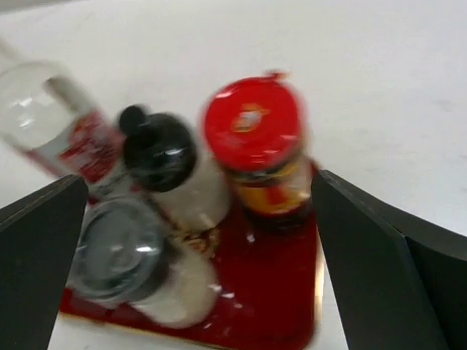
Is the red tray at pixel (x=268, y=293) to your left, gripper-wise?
No
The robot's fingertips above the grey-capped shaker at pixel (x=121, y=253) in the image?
Yes
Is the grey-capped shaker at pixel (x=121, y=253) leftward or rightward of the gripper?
Left
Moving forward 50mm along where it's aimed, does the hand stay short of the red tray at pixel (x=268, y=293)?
No
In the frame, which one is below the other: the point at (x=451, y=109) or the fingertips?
The fingertips
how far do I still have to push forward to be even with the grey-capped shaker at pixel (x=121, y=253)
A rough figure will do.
About 12mm
